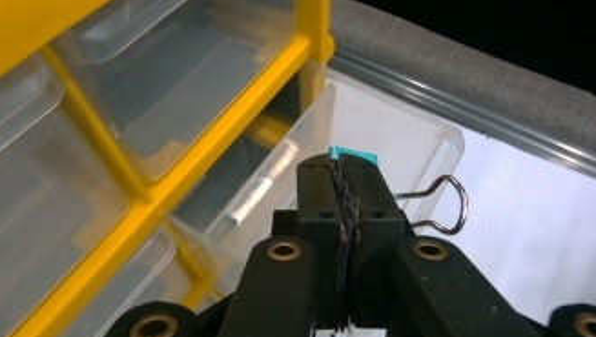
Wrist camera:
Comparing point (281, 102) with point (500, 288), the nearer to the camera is point (281, 102).
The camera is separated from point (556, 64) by 114.7 cm.
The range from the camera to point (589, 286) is 35.1 cm.
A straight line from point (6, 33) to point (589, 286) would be 44.1 cm long.
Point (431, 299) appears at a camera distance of 6.1 cm.
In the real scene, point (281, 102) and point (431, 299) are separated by 22.9 cm, point to point.
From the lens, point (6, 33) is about 8.2 cm away.
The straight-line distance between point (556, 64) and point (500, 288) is 106.1 cm.
